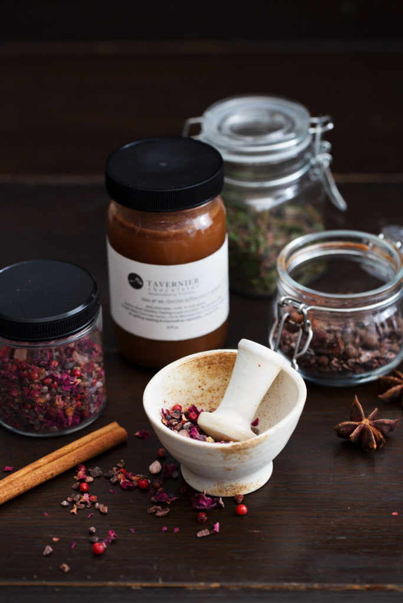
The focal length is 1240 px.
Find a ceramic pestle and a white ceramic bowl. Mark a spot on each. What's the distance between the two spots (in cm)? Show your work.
Ceramic pestle: pixel (242, 393), depth ≈ 67.8 cm
White ceramic bowl: pixel (207, 397), depth ≈ 71.5 cm
Difference across the image ≈ 2.0 cm
Depth difference = 71.5 − 67.8 = 3.7 cm
Distance = √(difference across the image² + depth difference²) = √(2.0² + 3.7²) = 4.2 cm
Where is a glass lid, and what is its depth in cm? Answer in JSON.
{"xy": [256, 128], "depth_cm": 84.7}
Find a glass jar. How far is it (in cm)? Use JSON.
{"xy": [167, 249], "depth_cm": 73.2}
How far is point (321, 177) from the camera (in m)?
0.87
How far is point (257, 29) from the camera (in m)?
1.16
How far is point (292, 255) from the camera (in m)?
0.79
